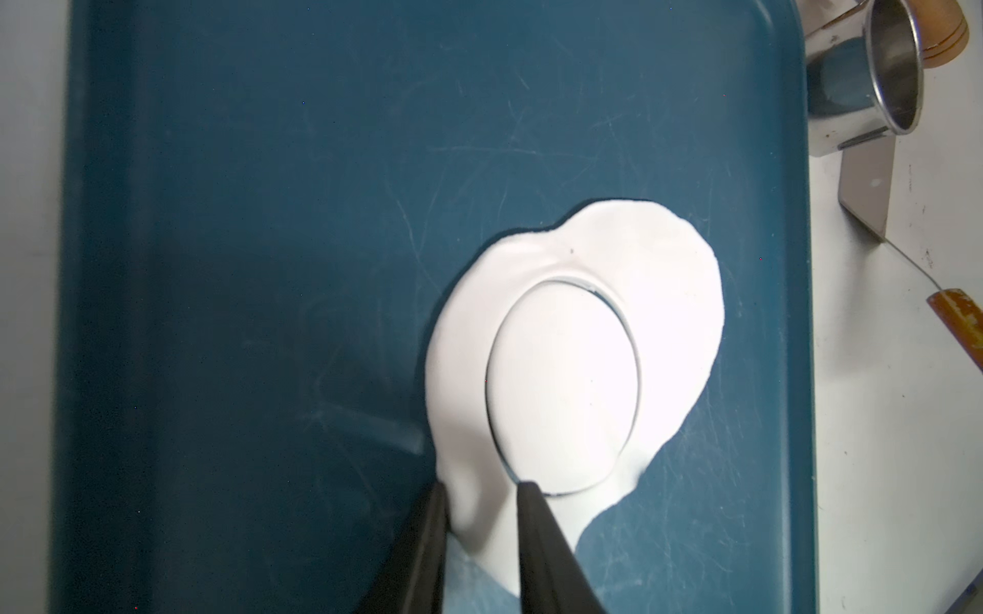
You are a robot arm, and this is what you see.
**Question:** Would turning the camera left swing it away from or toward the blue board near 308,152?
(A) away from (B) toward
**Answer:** B

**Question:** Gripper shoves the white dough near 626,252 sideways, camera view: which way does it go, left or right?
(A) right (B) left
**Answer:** A

